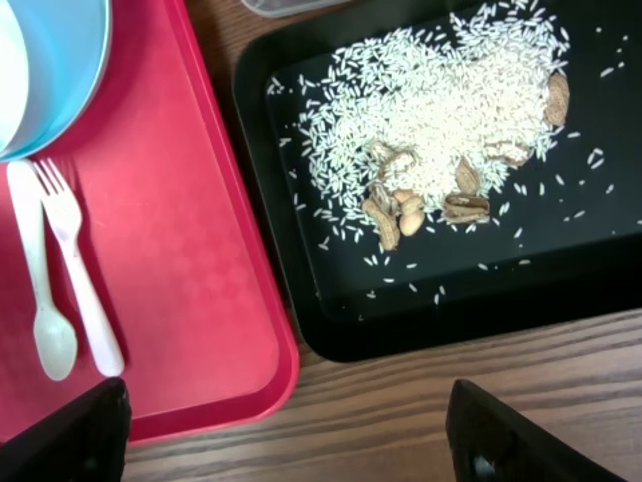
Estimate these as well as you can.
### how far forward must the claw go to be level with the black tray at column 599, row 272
15.5 cm

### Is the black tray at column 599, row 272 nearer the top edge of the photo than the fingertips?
yes

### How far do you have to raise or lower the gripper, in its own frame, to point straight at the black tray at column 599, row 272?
down: 5.3 cm

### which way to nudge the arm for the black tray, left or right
right

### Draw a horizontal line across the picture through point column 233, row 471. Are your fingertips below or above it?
above

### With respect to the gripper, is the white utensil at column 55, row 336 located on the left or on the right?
left

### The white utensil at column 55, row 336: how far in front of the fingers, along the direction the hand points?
18.1 cm

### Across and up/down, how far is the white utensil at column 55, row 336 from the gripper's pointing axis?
left: 16.9 cm, down: 12.2 cm

